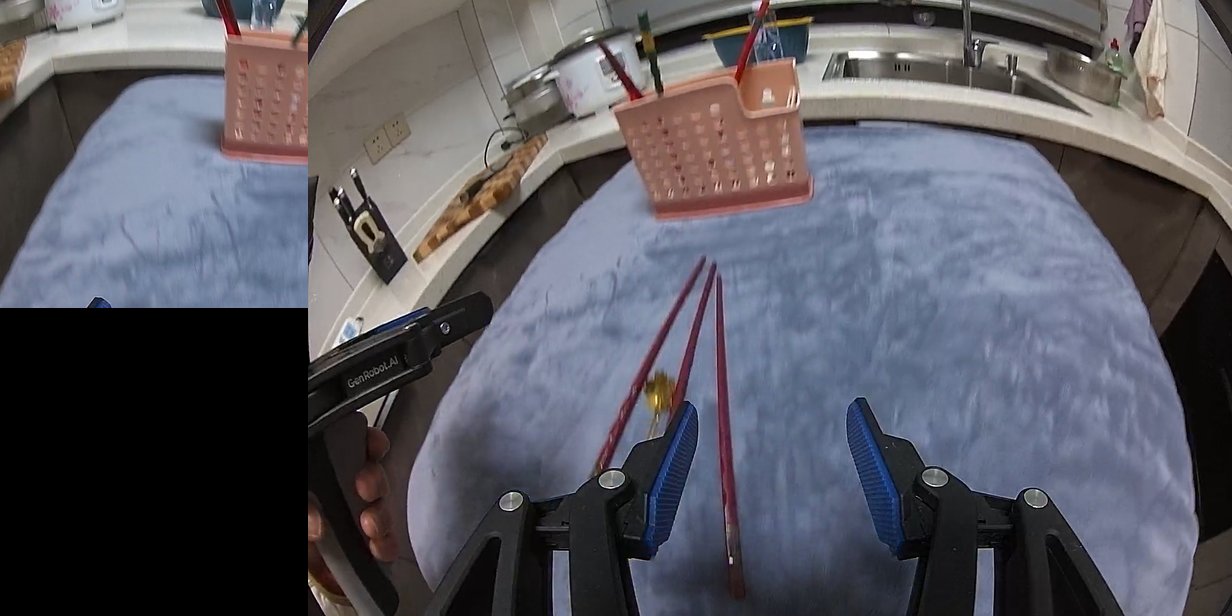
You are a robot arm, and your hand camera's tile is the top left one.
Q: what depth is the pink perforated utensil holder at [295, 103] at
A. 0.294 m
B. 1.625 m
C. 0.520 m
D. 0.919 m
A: A.
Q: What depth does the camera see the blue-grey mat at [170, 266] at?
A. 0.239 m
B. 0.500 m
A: A.
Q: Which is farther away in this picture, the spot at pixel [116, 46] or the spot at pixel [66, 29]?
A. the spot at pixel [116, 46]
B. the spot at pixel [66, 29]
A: B.
